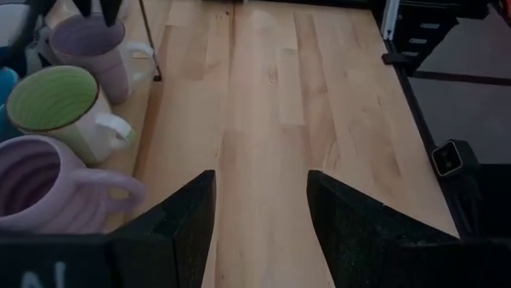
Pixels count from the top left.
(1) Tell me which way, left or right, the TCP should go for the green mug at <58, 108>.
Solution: left
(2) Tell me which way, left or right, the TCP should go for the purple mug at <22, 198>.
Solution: left
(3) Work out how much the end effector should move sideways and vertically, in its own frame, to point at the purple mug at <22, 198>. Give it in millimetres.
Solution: 228 millimetres to the left and 95 millimetres down
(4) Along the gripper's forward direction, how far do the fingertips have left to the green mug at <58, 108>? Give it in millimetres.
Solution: approximately 200 millimetres
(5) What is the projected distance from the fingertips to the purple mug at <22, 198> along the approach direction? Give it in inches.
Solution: approximately 5.4 inches
